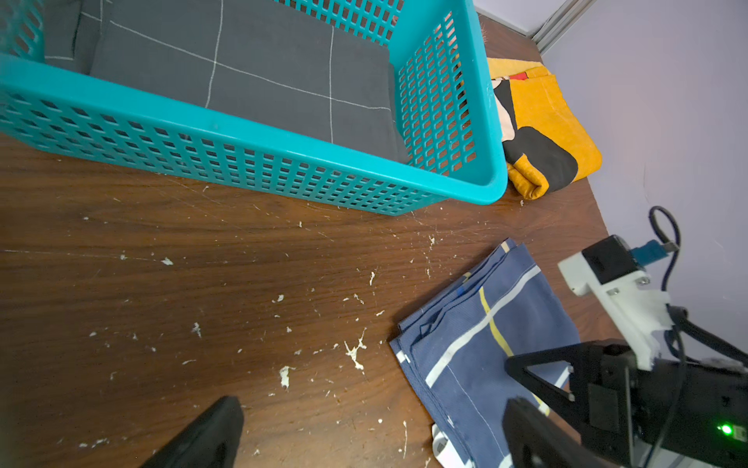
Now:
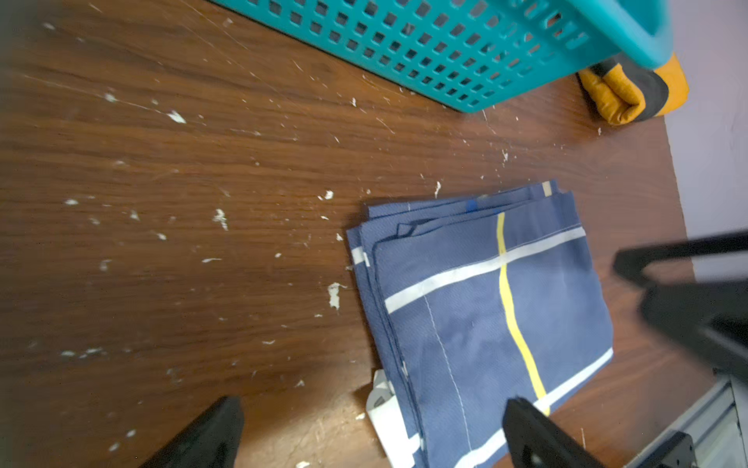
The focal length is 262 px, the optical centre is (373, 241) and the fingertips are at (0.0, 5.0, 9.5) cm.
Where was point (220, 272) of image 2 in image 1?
[195, 370]
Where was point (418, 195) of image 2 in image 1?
[357, 286]
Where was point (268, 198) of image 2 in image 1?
[232, 308]
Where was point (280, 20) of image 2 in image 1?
[240, 182]
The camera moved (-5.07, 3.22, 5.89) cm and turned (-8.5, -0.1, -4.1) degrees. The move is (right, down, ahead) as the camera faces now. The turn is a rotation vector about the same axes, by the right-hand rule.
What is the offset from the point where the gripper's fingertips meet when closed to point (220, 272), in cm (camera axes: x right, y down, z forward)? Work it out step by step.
In image 1: (195, 370)
Lens distortion: small, but non-square pixels can throw off triangulation
Depth ≈ 12.9 cm
Right of the camera = (x − centre x) × depth ÷ focal length = (220 − 373) × 12.9 ÷ 262 = -7.5 cm
Down from the camera = (y − centre y) × depth ÷ focal length = (272 − 241) × 12.9 ÷ 262 = 1.5 cm
From the fingertips = (right, down, depth) − fingertips = (-7.5, 1.5, 12.9) − (0.0, 5.0, 9.5) = (-7.5, -3.5, 3.4) cm
Between the fingers? no
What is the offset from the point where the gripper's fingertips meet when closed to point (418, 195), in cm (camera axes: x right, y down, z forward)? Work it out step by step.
In image 1: (357, 286)
Lens distortion: small
Corrected for the turn = (357, 286) rotated by (8.5, 0.1, 4.1) degrees = (356, 246)
Disparity in x = 356 − 418 = -62 px
Pixels from centre = 356 − 373 = -17 px
Depth = (focal length × move right − pixels from centre × move ahead) ÷ disparity = (262 × (-5.07) − (-17) × 5.89) ÷ (-62) = (-1328.34 − (-100.13)) ÷ (-62) = -1228.21 ÷ (-62) = 19.8 cm
Right of the camera ≈ 3.4 cm
Down from the camera ≈ -3.2 cm
From the fingertips = (right, down, depth) − fingertips = (3.4, -3.2, 19.8) − (0.0, 5.0, 9.5) = (3.4, -8.2, 10.3) cm
Between the fingers? no
